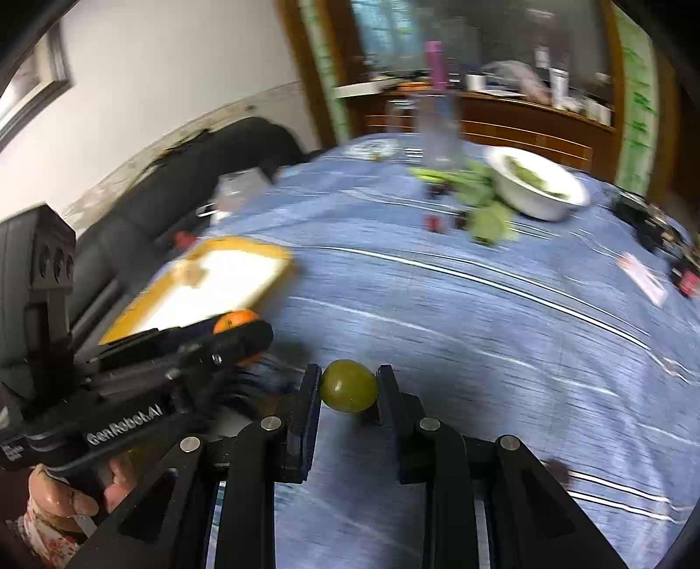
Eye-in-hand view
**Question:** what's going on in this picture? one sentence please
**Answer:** a black gripper holds a small round green fruit over a table with a blue cloth, with a white bowl, a clear pitcher and a yellow-edged tray around it.

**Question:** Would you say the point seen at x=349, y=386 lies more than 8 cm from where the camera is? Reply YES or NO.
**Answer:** YES

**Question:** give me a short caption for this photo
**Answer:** gripper holding a round green fruit

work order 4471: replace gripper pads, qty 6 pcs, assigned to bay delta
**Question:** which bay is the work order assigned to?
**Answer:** bay delta

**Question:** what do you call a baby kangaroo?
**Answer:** a joey

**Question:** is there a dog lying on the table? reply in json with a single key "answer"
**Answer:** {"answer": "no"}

